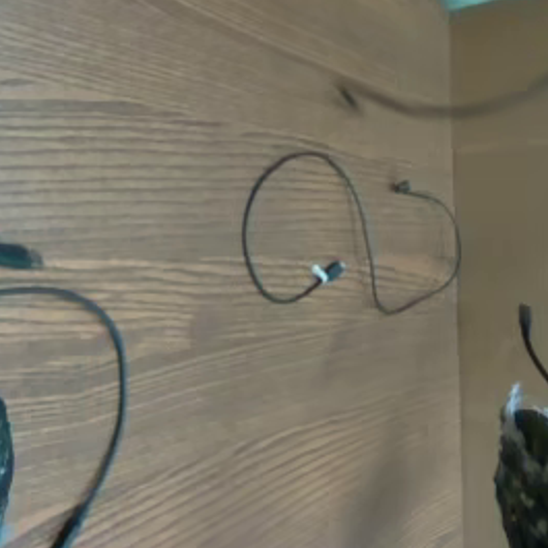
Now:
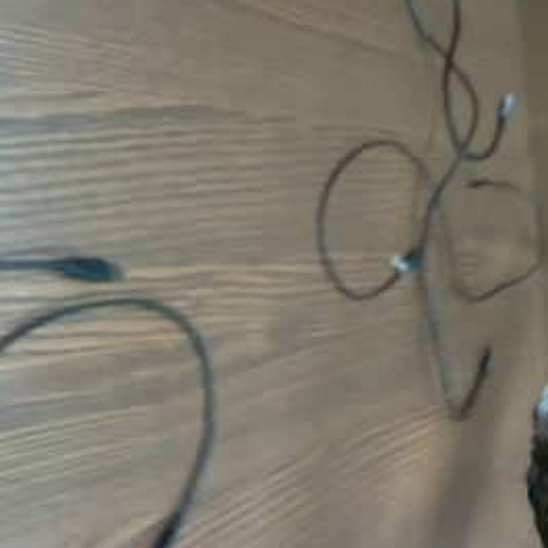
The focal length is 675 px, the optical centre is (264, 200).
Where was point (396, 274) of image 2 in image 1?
[316, 282]
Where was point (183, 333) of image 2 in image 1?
[100, 326]
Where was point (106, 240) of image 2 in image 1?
[27, 228]
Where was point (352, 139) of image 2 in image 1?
[281, 148]
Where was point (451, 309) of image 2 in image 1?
[368, 319]
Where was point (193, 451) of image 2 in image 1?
[103, 444]
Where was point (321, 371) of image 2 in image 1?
[237, 371]
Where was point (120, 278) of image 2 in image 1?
[41, 266]
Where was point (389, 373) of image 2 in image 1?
[304, 377]
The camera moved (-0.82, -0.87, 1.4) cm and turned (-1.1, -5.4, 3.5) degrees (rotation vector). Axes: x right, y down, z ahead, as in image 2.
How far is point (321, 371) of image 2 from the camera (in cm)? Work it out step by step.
In image 1: (237, 371)
Lens distortion: small
Corrected for the turn = (237, 371) rotated by (1.1, 5.4, -3.5) degrees = (311, 357)
Parallax in y = 357 - 371 = -14 px
Pixels from centre = 357 - 200 = 157 px
Depth = (focal length · move down - pixels from centre · move ahead) / parallax = (675 · (-0.87) - 157 · 1.4) / (-14) = (-587.25 - 219.8) / (-14) = -807.05 / (-14) = 57.6 cm
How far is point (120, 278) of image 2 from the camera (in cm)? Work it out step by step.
In image 1: (41, 266)
Lens distortion: small
Corrected for the turn = (41, 266) rotated by (1.1, 5.4, -3.5) degrees = (114, 263)
Parallax in y = 263 - 278 = -15 px
Pixels from centre = 263 - 200 = 63 px
Depth = (focal length · move down - pixels from centre · move ahead) / parallax = (675 · (-0.87) - 63 · 1.4) / (-15) = (-587.25 - 88.2) / (-15) = -675.45 / (-15) = 45.0 cm
